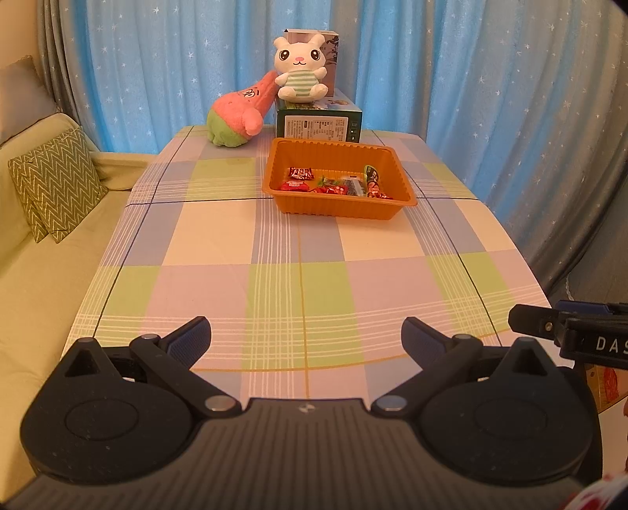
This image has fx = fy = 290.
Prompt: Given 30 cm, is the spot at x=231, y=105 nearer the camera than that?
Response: No.

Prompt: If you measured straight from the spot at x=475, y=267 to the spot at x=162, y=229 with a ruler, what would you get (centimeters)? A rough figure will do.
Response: 57 cm.

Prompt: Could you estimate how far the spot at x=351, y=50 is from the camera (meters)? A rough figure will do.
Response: 0.74 m.

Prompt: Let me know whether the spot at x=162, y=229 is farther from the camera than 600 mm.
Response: No.

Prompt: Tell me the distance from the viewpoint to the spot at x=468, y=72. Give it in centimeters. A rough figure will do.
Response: 77 cm.

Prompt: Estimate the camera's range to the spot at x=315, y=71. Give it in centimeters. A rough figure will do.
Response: 60 cm.

